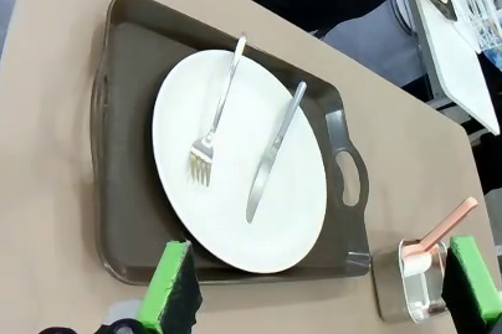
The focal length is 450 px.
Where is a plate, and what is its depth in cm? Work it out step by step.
Pixel: (281, 236)
Edge pixels: (190, 55), (288, 267)
Apparent span = sqrt((288 - 190)^2 + (267 - 55)^2) = 234 px
Physical span: about 25.3 cm
Distance = focal length * physical span / apparent span = 450 * 25.3 / 234 = 48.7 cm
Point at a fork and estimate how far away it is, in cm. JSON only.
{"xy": [200, 153], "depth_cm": 45.0}
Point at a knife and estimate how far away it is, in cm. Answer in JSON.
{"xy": [270, 155], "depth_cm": 52.8}
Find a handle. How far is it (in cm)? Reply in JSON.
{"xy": [242, 41], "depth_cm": 52.0}
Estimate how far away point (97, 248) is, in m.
0.331
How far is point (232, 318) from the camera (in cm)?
42.0
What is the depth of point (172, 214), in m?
0.409
